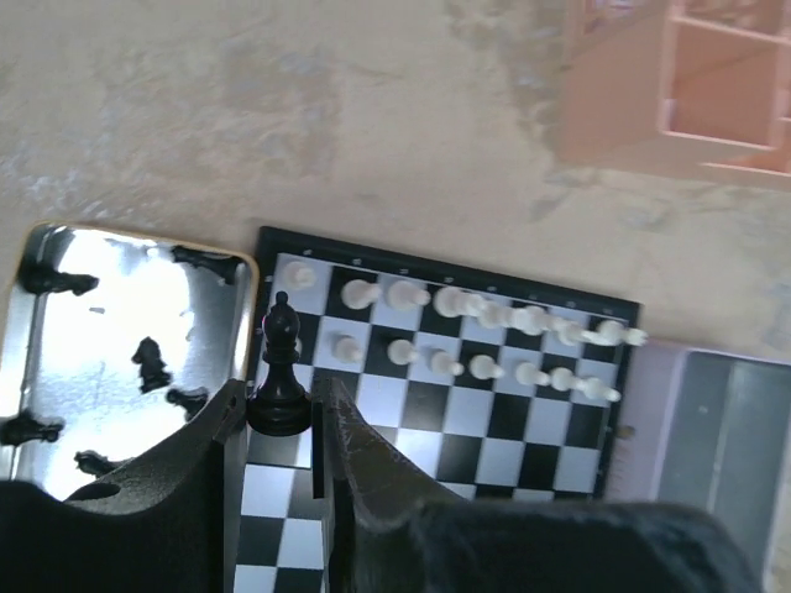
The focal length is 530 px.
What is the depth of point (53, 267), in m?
0.295
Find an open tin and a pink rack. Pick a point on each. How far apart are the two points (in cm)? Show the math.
Open tin: pixel (20, 371), depth ≈ 29.6 cm
Pink rack: pixel (700, 87), depth ≈ 35.1 cm
Gap across the image ≈ 46.0 cm
Depth gap = 35.1 − 29.6 = 5.5 cm
Distance = √(gap across the image² + depth gap²) = √(46.0² + 5.5²) = 46.3 cm
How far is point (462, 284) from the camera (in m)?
0.345
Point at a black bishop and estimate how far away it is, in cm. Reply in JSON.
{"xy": [282, 360], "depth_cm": 14.1}
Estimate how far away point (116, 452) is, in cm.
31.5
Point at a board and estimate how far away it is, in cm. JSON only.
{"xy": [477, 451], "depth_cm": 35.6}
